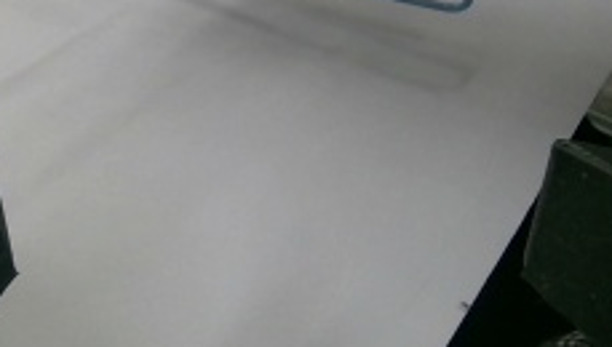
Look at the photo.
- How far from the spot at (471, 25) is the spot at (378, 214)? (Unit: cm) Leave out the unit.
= 15.3
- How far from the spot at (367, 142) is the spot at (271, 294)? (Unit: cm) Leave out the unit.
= 9.2
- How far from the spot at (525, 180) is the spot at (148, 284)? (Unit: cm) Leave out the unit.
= 16.6
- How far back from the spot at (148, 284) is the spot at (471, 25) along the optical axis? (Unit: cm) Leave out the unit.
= 13.7
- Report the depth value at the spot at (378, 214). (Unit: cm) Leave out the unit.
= 23.9
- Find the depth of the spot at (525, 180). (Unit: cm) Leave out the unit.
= 26.3
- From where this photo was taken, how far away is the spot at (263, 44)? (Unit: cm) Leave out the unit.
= 30.8
